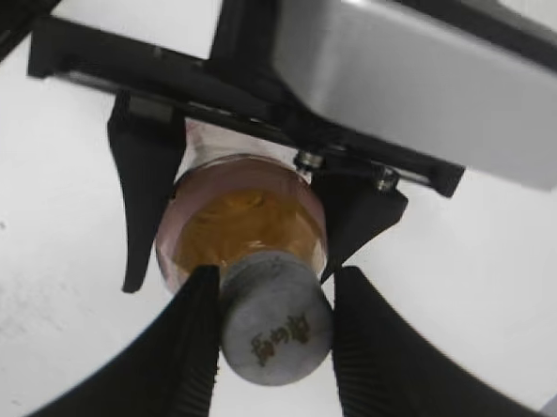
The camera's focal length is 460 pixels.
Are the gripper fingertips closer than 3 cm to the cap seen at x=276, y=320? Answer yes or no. yes
